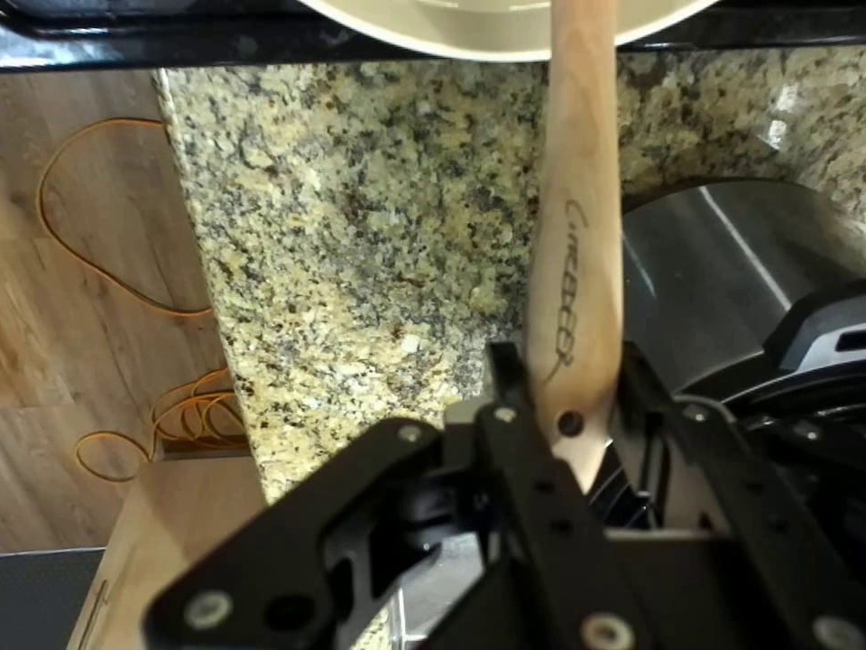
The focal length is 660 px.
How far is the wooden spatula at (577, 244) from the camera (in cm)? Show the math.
Physical span: about 2.1 cm
Edge pixels: (534, 242), (621, 247)
Apparent span = sqrt((621 - 534)^2 + (247 - 242)^2) = 87 px
Depth = focal length * physical span / apparent span = 660 * 2.1 / 87 = 15.9 cm
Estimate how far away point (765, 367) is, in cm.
26.0
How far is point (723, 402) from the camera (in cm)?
26.0
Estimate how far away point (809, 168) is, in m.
0.41
